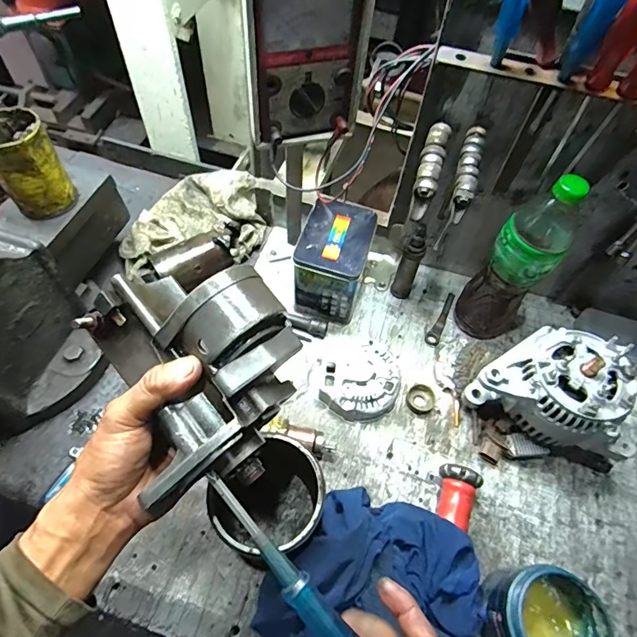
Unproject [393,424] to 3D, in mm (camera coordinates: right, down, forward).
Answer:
(101, 143, 586)

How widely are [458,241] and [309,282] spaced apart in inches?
9.33

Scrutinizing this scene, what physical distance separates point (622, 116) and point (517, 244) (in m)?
0.160

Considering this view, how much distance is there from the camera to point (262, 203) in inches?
29.37

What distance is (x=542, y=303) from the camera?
70.7cm

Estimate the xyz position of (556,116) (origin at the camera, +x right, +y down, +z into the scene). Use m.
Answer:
(0.258, -0.219, 0.471)

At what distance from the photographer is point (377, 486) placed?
1.786 feet

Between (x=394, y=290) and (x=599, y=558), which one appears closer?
(x=599, y=558)

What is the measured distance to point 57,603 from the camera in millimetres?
280

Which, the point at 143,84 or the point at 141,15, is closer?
the point at 141,15

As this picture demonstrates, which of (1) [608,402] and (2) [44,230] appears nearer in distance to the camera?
(1) [608,402]

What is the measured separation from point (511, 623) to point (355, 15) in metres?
0.595

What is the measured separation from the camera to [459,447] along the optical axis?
57.6 centimetres

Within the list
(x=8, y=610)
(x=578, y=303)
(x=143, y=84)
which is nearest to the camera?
(x=8, y=610)

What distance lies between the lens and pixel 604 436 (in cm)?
49.3

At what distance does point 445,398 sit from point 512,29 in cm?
43.0

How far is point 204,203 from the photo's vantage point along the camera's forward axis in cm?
78.8

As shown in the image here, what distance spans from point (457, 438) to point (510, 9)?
1.555 ft

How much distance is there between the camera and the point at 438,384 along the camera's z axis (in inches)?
24.20

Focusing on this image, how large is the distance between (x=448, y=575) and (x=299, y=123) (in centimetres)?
51.2

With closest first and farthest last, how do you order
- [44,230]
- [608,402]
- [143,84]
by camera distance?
[608,402], [44,230], [143,84]

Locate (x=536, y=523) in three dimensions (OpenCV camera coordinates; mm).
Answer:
(267, 252, 534)

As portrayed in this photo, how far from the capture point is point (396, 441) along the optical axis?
0.576 m
